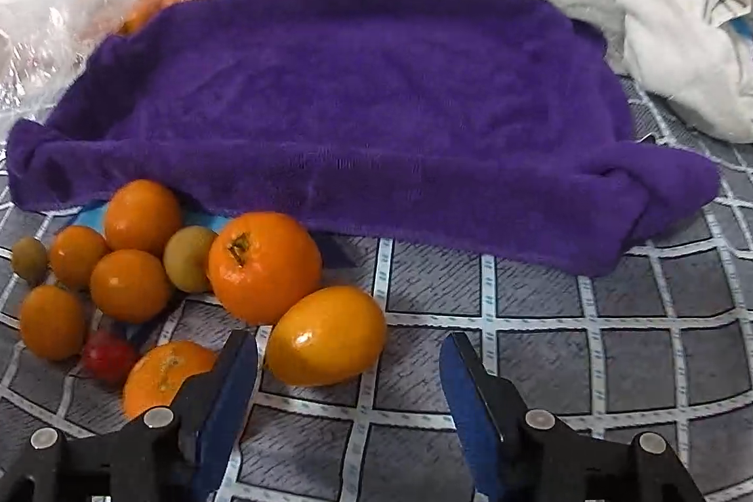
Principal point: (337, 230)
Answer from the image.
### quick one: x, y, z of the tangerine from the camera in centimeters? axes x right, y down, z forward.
(-5.8, 4.4, 11.5)

